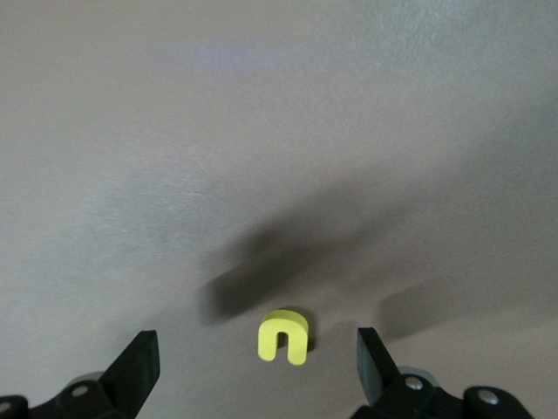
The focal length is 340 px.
depth from camera for the yellow letter at pixel x=284, y=323
Answer in centimetres. No need to be exact.
About 16 centimetres.

If the gripper were to line up with the yellow letter at pixel x=284, y=323, would it shift left or right?
Right.

